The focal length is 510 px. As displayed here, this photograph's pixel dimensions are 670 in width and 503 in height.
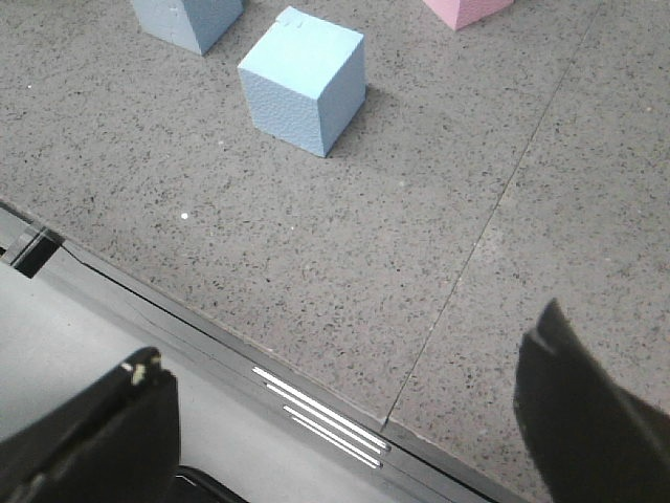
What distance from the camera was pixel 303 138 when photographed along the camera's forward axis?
13.82 inches

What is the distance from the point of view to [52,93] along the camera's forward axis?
15.74 inches

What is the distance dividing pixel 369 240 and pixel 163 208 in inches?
5.50

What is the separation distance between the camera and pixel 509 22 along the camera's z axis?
41.2cm

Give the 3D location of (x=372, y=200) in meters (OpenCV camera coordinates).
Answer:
(0.027, -0.026, 0.343)

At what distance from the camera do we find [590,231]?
0.33 meters

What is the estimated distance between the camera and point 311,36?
0.33m

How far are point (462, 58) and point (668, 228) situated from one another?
0.19 metres

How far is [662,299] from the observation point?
0.993 feet

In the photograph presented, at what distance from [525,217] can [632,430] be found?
27.1 centimetres

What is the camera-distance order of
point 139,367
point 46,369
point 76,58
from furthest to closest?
point 46,369 → point 76,58 → point 139,367

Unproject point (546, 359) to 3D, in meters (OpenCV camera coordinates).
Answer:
(0.041, 0.023, 0.100)

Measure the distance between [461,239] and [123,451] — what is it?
26.5cm

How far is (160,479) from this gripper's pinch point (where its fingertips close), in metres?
0.04

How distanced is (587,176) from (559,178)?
19 mm

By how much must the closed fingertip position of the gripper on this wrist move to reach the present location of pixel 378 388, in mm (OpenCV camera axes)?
(23, 51, 170)

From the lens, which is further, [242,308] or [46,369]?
[46,369]

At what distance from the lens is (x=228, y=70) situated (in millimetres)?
403

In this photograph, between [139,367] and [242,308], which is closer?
[139,367]

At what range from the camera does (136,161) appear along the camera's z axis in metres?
0.37

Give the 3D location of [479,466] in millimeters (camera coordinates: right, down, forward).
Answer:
(76, 116, 266)

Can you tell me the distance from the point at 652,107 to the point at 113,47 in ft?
1.35

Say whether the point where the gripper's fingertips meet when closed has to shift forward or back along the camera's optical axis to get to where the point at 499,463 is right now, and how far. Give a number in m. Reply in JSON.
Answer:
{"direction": "forward", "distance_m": 0.150}

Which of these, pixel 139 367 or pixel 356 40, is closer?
pixel 139 367

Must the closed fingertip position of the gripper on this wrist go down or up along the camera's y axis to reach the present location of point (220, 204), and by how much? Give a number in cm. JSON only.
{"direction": "up", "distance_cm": 5.5}

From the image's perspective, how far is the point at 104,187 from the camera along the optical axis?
358mm

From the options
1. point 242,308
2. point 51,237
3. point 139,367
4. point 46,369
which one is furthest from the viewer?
point 46,369
